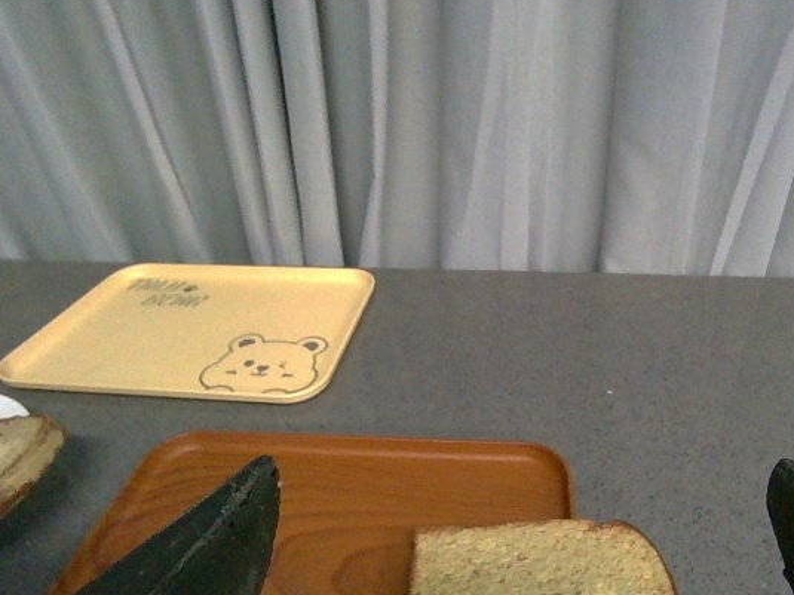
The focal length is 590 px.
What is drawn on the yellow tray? A winking cartoon bear and some lettering
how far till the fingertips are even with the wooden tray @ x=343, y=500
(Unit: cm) 21.9 cm
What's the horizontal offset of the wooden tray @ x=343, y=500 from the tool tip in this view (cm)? 9.9 cm to the left
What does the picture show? A dark grey table in front of pale grey curtains holds a yellow tray, a brown tray and what look like slices of bread, with black gripper fingers at the edges of the view.
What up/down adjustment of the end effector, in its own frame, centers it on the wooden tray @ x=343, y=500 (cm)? 22.6 cm down
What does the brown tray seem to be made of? It seems to be made of wood.
